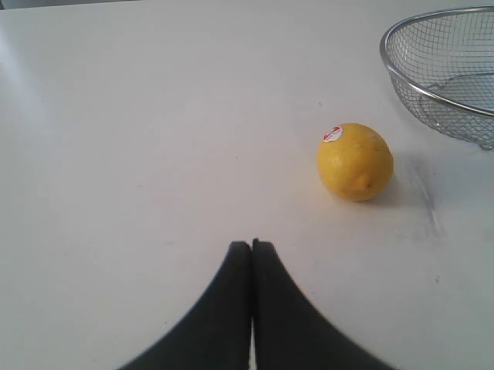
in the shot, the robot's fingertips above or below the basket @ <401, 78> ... Below.
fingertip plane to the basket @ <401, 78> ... 8.6 in.
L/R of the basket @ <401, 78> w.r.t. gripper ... Right.
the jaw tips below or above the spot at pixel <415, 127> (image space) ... Below.
